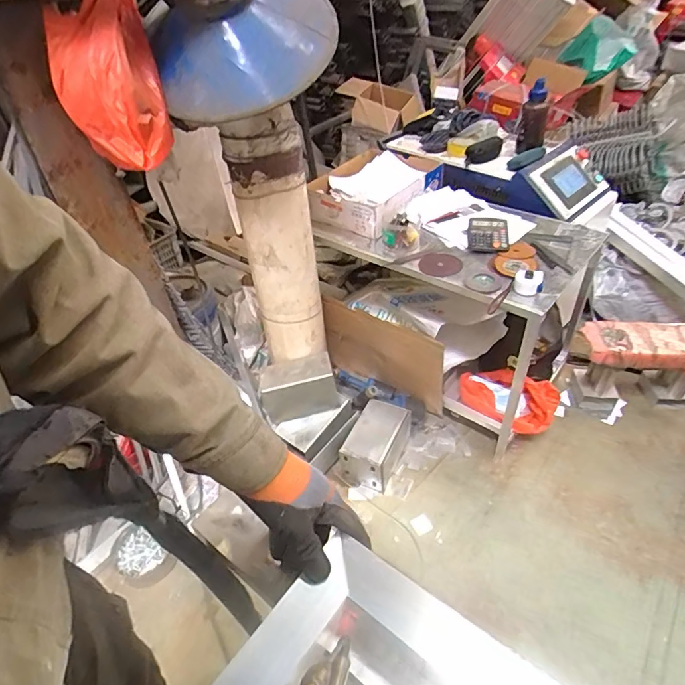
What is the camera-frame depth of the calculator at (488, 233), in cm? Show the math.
Edges: (466, 235), (508, 235)
Physical size across the view ≈ 12.3 cm
Size in the image = 508 − 466 = 42 px
Focal length ≈ 470 px
Distance from the camera = focal length × physical size ÷ size in the image = 470 × 12.3 ÷ 42 = 137.6 cm
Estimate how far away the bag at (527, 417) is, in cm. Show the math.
Edges: (459, 381), (556, 410)
Physical size across the view ≈ 33.2 cm
Size in the image = √((556 − 459)² + (410 − 381)²) = 101 px
Distance from the camera = focal length × physical size ÷ size in the image = 470 × 33.2 ÷ 101 = 154.5 cm
